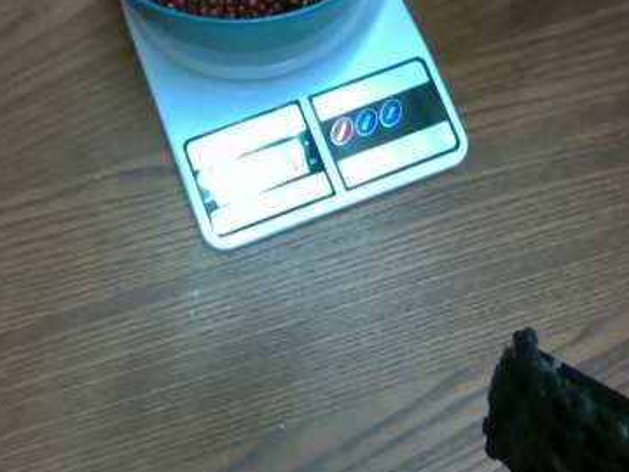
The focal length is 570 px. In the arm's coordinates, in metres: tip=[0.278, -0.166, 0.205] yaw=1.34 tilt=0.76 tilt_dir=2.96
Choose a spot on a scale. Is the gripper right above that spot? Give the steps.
Scale: at (310, 128)
Going straight down, the gripper lands at: (248, 357)
Offset right in the picture ≈ 0.034 m
Offset up in the picture ≈ 0.118 m
Picture right, in the arm's axes = (cos(yaw), sin(yaw)) = (cos(1.34), sin(1.34)) = (0.229, 0.973)
Picture up, in the arm's axes = (-sin(yaw), cos(yaw)) = (-0.973, 0.229)
Move = offset right * picture right + offset up * picture up = 0.034 * (0.229, 0.973) + 0.118 * (-0.973, 0.229) = (-0.107, 0.060) m
New position = tip + move = (0.278, -0.166) + (-0.107, 0.060) = (0.171, -0.106) m
Length of the move = sqrt((-0.107)^2 + 0.060^2) = 0.123 m
Lined up (within 0.02 m)? 0.123 >= 0.02, so no
